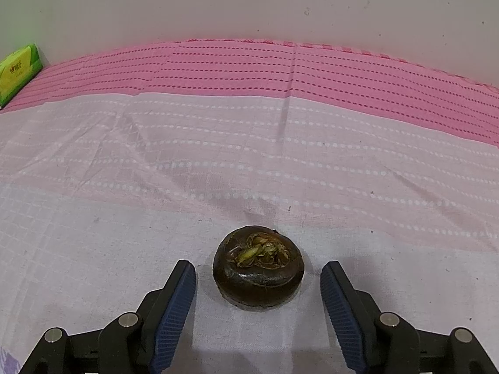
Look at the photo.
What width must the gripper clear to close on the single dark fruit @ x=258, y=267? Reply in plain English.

About 1.5 in.

